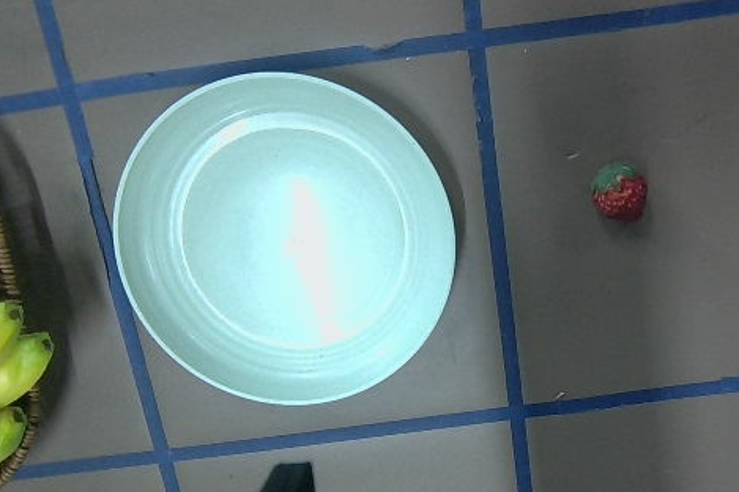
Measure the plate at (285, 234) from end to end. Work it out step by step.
True size ≈ 19.7 cm
Endpoints: (114, 238), (454, 238)
Size in pixels = 454 - 114 = 340 px
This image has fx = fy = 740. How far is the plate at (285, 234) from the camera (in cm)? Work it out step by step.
Depth = focal length · true size / size in pixels = 740 · 19.7 / 340 = 42.9 cm
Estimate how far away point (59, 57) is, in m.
0.420
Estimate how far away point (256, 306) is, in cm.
45.8
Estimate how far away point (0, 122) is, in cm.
43.0
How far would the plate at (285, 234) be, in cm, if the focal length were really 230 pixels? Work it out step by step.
Depth = focal length · true size / size in pixels = 230 · 19.7 / 340 = 13.3 cm
